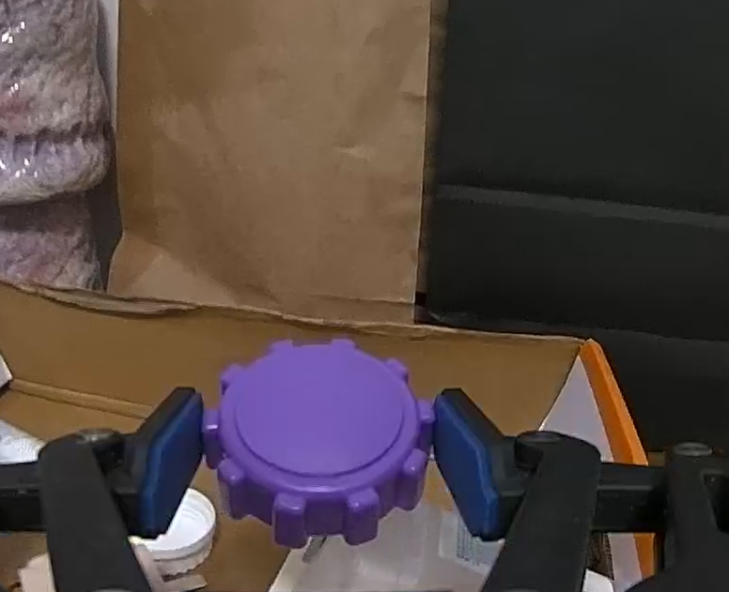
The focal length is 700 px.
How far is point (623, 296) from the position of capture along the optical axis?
0.328m

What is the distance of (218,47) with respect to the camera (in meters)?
0.382

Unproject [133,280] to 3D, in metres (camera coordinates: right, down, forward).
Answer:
(-0.150, -0.009, 0.438)

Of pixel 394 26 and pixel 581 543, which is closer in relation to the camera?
pixel 581 543

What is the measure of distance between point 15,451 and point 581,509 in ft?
0.847

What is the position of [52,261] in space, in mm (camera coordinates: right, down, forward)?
(-202, -20, 422)

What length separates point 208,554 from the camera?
25.9 centimetres

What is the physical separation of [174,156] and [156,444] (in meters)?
0.330

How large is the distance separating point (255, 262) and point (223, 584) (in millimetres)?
202

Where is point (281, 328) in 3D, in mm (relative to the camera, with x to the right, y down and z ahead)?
(-39, 15, 324)

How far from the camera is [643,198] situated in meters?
0.313

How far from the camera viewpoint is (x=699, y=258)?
31.4cm

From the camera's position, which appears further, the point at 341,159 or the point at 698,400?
the point at 341,159

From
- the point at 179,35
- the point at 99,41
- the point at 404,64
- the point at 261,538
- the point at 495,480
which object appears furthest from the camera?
the point at 99,41

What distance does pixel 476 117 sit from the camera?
31.7 cm

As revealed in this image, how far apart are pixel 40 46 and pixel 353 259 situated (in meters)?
0.224

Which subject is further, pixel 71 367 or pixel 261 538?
pixel 71 367

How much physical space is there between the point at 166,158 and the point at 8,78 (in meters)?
0.111

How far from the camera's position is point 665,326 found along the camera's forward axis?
0.328 metres

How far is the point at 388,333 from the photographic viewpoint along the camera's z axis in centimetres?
31.7

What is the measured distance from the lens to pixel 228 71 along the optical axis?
0.383m

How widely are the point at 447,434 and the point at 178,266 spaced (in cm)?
33.1

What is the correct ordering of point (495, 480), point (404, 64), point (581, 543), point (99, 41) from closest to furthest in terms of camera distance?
point (581, 543) → point (495, 480) → point (404, 64) → point (99, 41)
